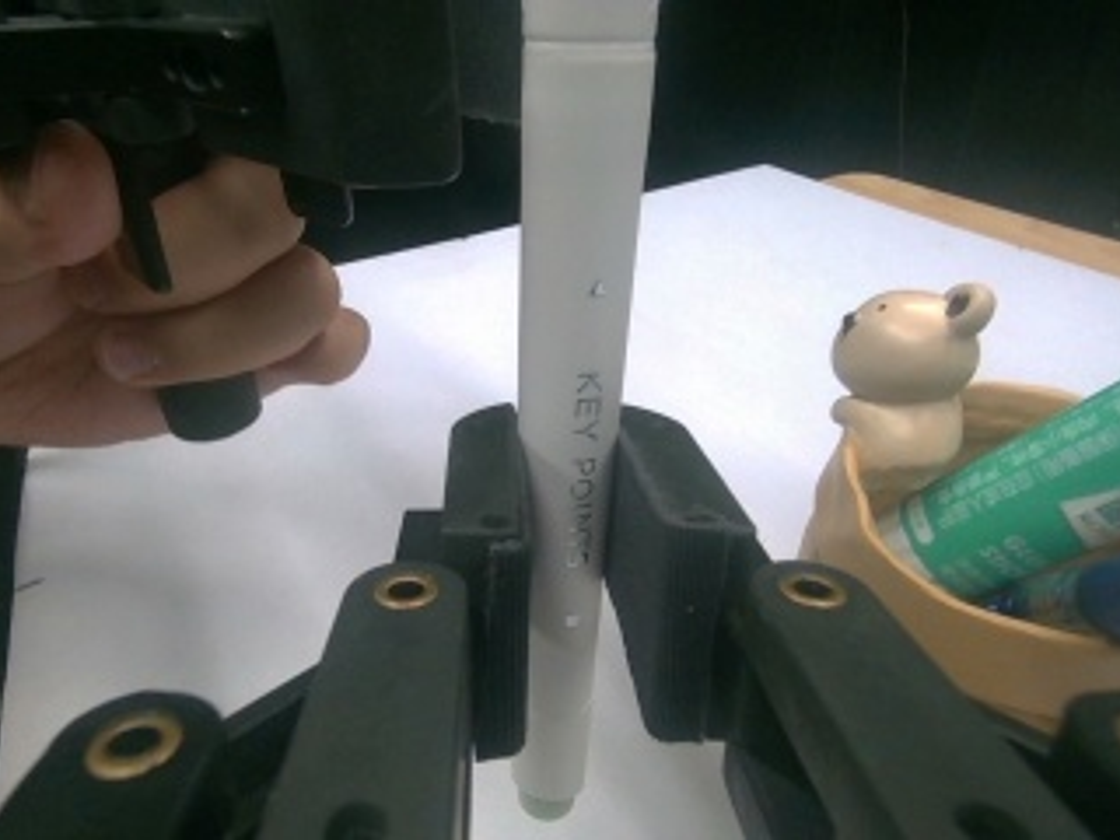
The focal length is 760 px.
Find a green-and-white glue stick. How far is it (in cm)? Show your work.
Location: (1111, 470)
Edges: (1047, 424), (1110, 541)
Span in the image = √((1110 - 1047)² + (541 - 424)²) = 133 px
Real span ≈ 2.3 cm
Depth = focal length · real span / span in the image = 760 · 2.3 / 133 = 13.1 cm
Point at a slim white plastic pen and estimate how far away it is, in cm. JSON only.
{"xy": [558, 176], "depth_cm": 6.7}
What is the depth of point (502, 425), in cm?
8.7
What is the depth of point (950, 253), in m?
0.415
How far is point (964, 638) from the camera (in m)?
0.119
